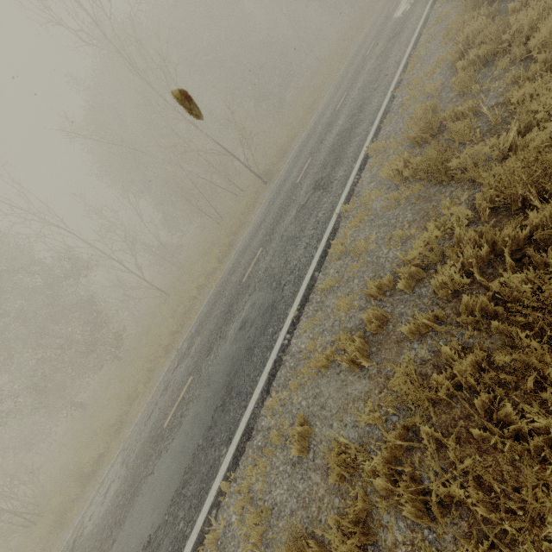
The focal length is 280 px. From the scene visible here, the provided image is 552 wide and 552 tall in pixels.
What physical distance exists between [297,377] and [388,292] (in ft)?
7.50

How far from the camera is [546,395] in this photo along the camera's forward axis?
89.6 inches

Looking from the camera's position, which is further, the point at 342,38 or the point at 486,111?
the point at 342,38

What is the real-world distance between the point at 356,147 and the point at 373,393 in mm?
7818

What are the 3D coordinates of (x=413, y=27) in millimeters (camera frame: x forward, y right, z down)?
(11719, 5841, -10565)

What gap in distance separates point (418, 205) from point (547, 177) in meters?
2.20

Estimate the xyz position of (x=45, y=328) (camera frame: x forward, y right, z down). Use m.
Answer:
(17.08, -14.28, 3.23)

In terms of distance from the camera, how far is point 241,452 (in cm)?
512

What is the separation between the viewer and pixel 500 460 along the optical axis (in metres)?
2.59

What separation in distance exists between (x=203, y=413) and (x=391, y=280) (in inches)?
209

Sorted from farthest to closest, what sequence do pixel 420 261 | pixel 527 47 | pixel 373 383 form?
pixel 527 47, pixel 420 261, pixel 373 383

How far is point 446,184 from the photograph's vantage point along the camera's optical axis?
16.1ft

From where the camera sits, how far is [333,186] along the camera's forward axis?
8.55 m

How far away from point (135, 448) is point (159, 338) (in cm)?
655

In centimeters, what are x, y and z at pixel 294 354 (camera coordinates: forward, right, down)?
(563, 38, 159)

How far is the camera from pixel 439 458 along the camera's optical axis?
2883 millimetres

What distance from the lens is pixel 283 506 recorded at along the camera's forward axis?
391 cm

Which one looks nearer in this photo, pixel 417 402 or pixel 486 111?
pixel 417 402

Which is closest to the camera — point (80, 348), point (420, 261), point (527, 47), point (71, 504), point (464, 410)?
point (464, 410)

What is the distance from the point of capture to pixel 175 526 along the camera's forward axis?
5168 mm

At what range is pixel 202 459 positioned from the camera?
18.7 feet

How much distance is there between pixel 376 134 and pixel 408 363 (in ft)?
25.2

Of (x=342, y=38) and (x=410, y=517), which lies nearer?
(x=410, y=517)
